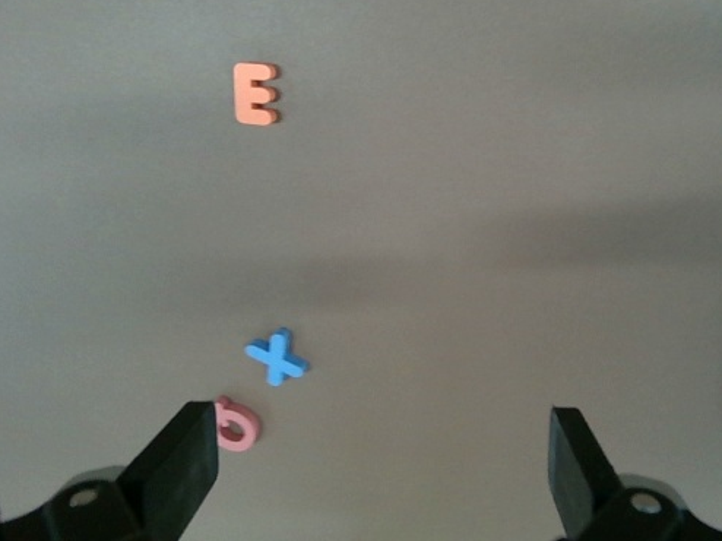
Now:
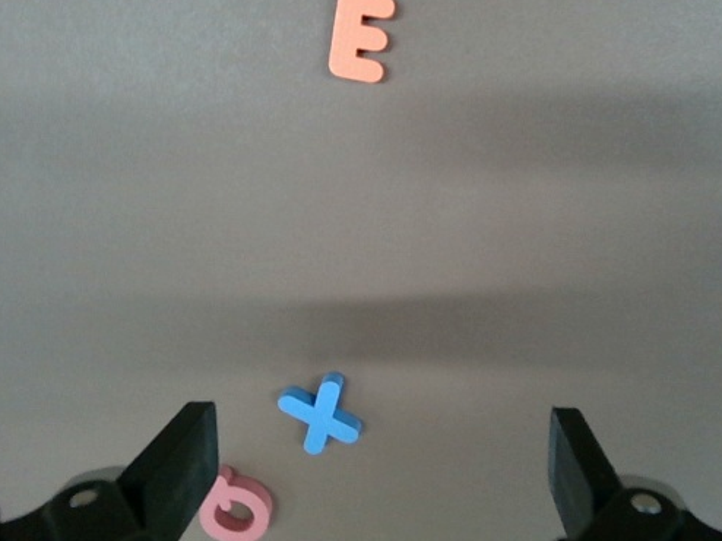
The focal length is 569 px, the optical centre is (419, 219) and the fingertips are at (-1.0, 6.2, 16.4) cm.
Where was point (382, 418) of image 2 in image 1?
[324, 359]
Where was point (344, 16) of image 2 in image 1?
[239, 82]
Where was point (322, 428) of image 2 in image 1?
[278, 368]
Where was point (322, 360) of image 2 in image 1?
[271, 318]
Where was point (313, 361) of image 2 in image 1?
[265, 320]
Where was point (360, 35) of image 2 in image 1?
[252, 94]
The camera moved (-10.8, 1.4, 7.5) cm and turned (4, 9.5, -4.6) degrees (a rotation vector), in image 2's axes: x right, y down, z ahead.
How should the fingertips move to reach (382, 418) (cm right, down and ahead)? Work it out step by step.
Same point in image 1: (324, 359)
Lens distortion: small
Without the rotation = (324, 359) rotated by (-4, -9.5, 4.6) degrees = (207, 397)
Parallax in x = 207 - 382 = -175 px
Pixels from centre = 207 - 419 = -212 px
Depth = (focal length · move right - pixels from centre · move ahead) / parallax = (569 · (-10.8) - (-212) · 7.5) / (-175) = (-6145.2 - (-1590)) / (-175) = -4555.2 / (-175) = 26.0 cm
Right of the camera = (x - centre x) · depth / focal length = (382 - 419) · 26.0 / 569 = -1.7 cm
Down from the camera = (y - centre y) · depth / focal length = (418 - 219) · 26.0 / 569 = 9.1 cm
From the fingertips = (right, down, depth) - fingertips = (-1.7, 9.1, 26.0) - (-1.0, 6.2, 16.4) = (-0.7, 2.9, 9.6) cm
Between the fingers? no
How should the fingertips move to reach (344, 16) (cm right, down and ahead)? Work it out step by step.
Same point in image 1: (239, 82)
Lens distortion: small
Without the rotation = (239, 82) rotated by (-4, -9.5, 4.6) degrees = (143, 97)
Parallax in x = 143 - 344 = -201 px
Pixels from centre = 143 - 419 = -276 px
Depth = (focal length · move right - pixels from centre · move ahead) / parallax = (569 · (-10.8) - (-276) · 7.5) / (-201) = (-6145.2 - (-2070)) / (-201) = -4075.2 / (-201) = 20.3 cm
Right of the camera = (x - centre x) · depth / focal length = (344 - 419) · 20.3 / 569 = -2.7 cm
Down from the camera = (y - centre y) · depth / focal length = (16 - 219) · 20.3 / 569 = -7.2 cm
From the fingertips = (right, down, depth) - fingertips = (-2.7, -7.2, 20.3) - (-1.0, 6.2, 16.4) = (-1.7, -13.4, 3.9) cm
Between the fingers? no
